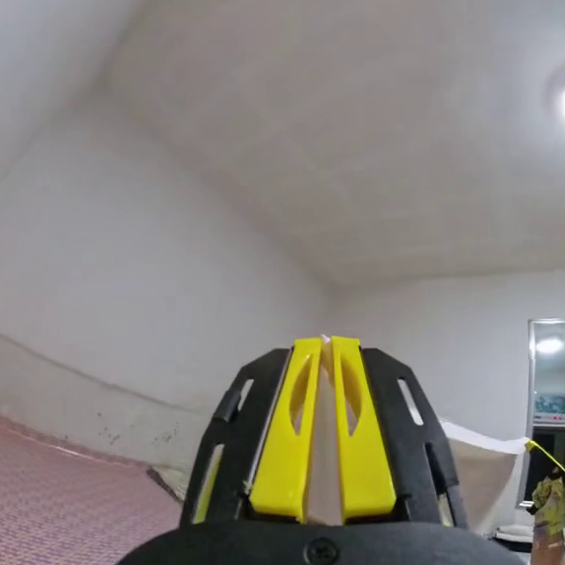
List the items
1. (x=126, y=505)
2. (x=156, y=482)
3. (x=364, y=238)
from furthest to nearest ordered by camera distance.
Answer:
(x=364, y=238) > (x=156, y=482) > (x=126, y=505)

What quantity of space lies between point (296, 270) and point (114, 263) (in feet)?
6.632

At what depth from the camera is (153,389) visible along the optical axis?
2.126m

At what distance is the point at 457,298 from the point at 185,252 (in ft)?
8.892

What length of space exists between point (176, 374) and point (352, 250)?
2.123 metres

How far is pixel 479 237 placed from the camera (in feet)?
6.666

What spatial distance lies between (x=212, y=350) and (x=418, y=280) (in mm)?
2333

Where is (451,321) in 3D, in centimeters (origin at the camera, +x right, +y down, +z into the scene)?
(165.8, 33.7, 237.8)

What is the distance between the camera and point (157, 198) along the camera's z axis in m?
2.490

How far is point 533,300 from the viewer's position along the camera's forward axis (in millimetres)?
1845

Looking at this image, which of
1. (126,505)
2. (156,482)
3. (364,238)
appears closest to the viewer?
(126,505)

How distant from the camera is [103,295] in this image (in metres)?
2.064

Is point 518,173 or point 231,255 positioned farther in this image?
point 231,255

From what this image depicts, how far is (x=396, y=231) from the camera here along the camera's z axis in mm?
2439

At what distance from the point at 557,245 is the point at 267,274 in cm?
291.8

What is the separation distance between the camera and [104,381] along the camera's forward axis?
189.9 centimetres

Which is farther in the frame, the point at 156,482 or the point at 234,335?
the point at 234,335

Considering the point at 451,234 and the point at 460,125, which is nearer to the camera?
the point at 460,125

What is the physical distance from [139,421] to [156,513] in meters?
0.909

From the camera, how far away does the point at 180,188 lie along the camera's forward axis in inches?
103.98

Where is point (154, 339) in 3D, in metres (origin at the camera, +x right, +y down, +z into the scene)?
(-1.115, 0.438, 2.249)

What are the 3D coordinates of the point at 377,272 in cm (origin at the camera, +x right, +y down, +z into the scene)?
(107.7, -14.0, 306.9)

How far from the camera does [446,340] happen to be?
2.324m
